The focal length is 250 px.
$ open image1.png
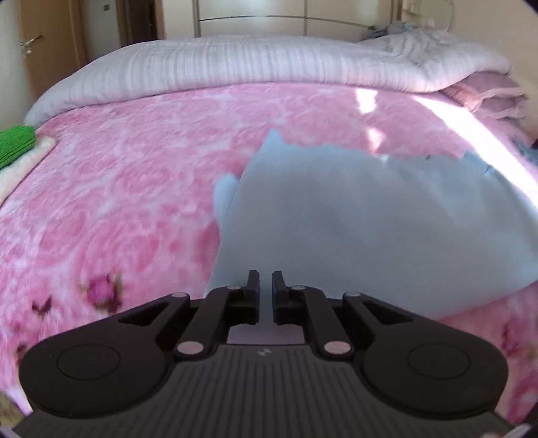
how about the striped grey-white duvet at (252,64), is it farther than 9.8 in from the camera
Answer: yes
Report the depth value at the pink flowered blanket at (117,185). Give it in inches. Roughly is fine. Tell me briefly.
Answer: Looks like 12 in.
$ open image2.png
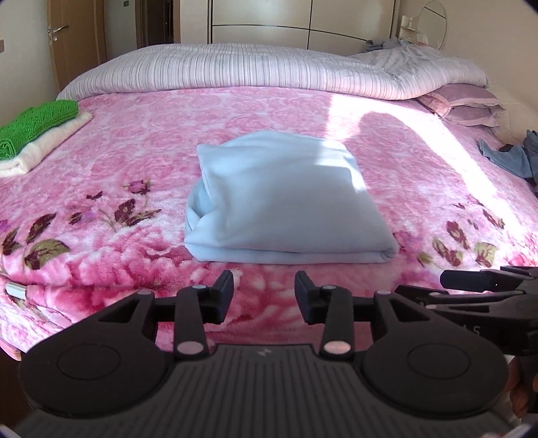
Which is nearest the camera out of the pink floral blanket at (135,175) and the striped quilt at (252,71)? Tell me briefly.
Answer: The closer one is the pink floral blanket.
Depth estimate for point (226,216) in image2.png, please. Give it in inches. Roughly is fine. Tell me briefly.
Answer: Approximately 10 in.
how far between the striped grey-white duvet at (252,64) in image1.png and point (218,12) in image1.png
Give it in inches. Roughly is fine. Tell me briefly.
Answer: Roughly 53 in in a straight line.
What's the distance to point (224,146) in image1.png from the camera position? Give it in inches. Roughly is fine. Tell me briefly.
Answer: Somewhere near 14 in.
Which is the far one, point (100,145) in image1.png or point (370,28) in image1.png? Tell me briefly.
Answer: That would be point (370,28) in image1.png.
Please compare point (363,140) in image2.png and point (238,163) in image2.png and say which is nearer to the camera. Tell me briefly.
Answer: Point (238,163) in image2.png is closer.
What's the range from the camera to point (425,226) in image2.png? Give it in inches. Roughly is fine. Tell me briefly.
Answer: Close to 13 in.
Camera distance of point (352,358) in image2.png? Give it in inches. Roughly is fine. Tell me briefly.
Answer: The camera is 2 in from point (352,358) in image2.png.
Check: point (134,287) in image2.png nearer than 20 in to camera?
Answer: yes
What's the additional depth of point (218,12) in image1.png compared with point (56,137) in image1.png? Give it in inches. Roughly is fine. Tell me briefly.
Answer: Around 36 in deeper.
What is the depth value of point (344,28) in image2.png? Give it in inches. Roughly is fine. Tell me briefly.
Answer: Its depth is about 63 in.
